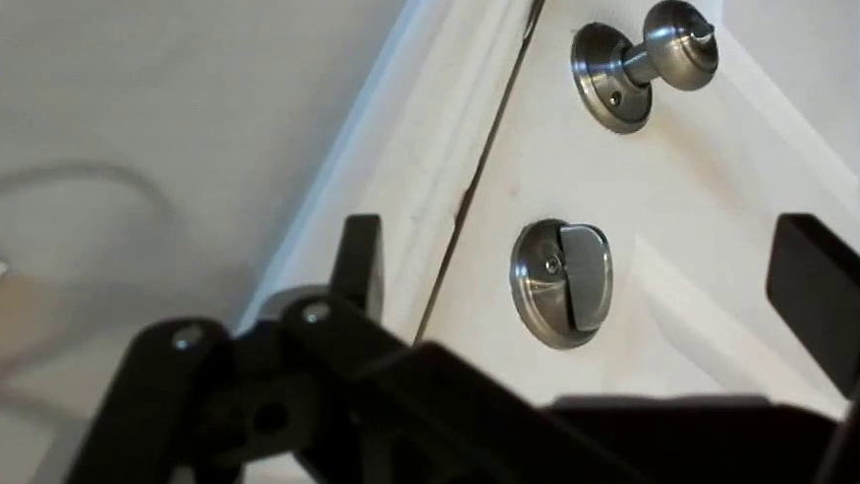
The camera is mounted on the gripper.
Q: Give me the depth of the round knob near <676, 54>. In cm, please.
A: 40.0 centimeters
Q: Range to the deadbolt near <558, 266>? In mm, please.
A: 355 millimeters
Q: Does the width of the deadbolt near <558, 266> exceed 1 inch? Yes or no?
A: yes
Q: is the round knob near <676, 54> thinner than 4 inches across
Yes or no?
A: yes
